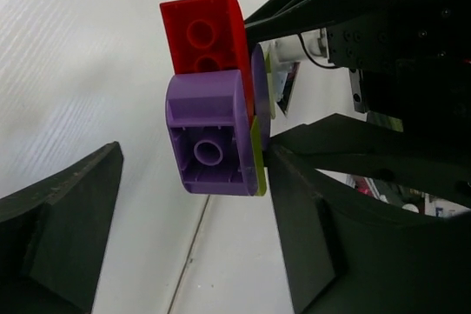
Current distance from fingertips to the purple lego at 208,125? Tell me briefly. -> Right now, the purple lego at 208,125 is 1.5 centimeters from the gripper tips.
